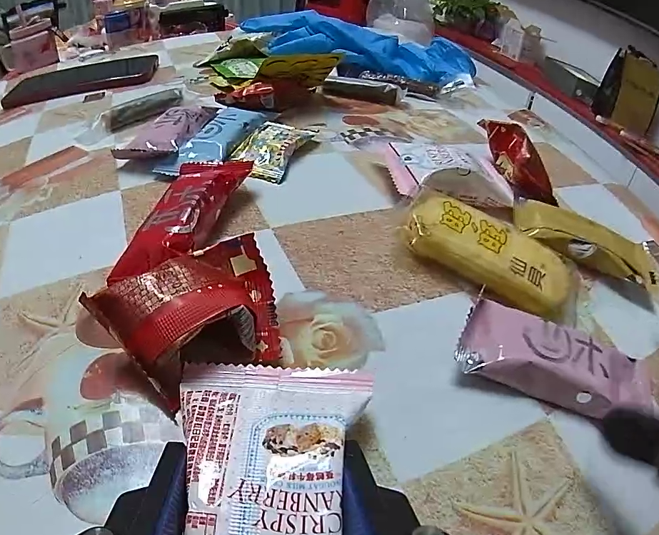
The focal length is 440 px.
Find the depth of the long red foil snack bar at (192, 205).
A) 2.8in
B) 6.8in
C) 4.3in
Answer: B) 6.8in
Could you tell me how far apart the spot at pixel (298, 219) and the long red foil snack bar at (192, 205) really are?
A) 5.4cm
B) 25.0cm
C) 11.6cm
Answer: A) 5.4cm
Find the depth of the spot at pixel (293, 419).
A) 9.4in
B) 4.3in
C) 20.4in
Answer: B) 4.3in
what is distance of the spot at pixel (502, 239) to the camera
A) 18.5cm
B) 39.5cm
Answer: A) 18.5cm
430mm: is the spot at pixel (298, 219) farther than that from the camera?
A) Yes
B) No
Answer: B) No
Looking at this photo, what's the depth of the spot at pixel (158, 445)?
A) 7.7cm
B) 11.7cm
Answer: B) 11.7cm
